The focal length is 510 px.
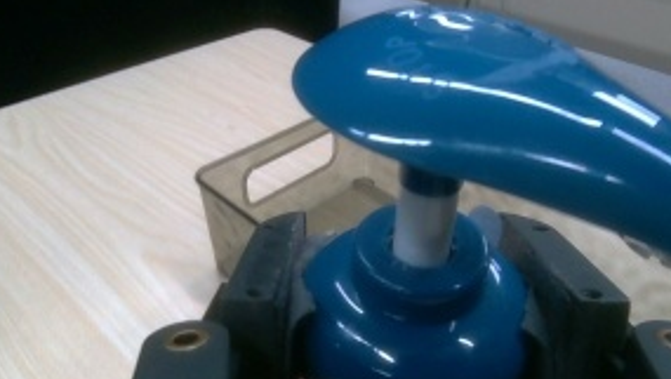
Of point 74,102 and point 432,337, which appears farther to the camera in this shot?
point 74,102

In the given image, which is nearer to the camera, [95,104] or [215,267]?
[215,267]

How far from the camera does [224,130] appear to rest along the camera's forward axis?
0.488 m

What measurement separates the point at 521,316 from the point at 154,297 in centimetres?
29.2

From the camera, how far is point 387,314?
0.233 ft

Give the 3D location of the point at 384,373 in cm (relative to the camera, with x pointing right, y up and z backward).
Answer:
(0.7, -2.5, -6.8)

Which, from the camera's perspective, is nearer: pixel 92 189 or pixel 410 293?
pixel 410 293

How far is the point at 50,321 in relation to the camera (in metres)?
0.310

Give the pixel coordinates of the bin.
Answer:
[260, 187]

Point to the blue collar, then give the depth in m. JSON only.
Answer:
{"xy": [408, 328], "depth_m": 0.070}

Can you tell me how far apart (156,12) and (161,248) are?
976mm

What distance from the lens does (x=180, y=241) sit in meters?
0.366

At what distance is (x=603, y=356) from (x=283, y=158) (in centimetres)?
39.4

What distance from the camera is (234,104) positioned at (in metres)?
0.531

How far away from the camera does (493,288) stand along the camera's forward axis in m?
0.076

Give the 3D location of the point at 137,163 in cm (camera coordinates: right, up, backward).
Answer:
(-16.8, 2.2, -44.4)

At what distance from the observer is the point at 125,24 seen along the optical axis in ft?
3.732

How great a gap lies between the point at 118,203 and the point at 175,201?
43 mm

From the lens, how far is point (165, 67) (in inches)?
23.57
